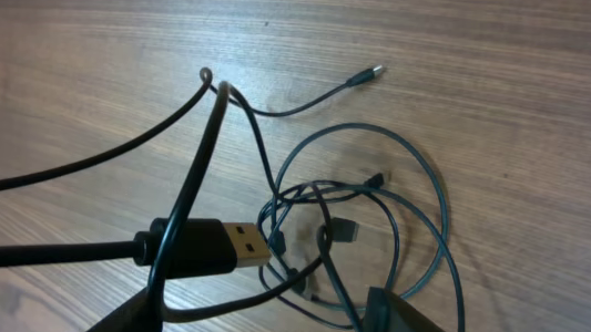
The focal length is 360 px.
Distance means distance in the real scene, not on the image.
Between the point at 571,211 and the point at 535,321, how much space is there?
0.08m

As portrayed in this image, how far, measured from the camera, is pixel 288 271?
1.022 ft

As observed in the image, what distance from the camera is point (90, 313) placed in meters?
0.39

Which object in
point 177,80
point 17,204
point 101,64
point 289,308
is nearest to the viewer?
point 289,308

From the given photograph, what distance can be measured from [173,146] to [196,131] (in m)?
0.03

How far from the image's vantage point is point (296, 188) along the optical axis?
0.31 metres

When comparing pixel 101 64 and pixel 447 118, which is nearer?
pixel 447 118

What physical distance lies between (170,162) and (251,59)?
0.13 m

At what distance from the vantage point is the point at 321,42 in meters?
0.30

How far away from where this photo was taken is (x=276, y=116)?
31.2cm

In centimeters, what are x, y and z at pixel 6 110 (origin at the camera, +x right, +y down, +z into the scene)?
(-36.1, -7.0, 42.0)

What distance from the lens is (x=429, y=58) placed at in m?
0.27

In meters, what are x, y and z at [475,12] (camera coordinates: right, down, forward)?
(0.126, -0.108, 0.264)

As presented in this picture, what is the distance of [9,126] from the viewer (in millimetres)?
419

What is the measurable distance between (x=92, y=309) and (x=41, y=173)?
0.561 feet

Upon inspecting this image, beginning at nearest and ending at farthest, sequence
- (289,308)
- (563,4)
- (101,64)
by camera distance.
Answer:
(563,4)
(289,308)
(101,64)

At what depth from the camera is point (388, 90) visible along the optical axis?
0.28 m

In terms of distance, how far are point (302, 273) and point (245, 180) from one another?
9.5 centimetres

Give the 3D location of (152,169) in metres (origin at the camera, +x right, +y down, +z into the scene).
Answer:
(-0.145, 0.004, 0.355)

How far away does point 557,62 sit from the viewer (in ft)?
0.82

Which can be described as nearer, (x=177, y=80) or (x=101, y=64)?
(x=177, y=80)

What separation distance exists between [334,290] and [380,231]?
6.4 cm
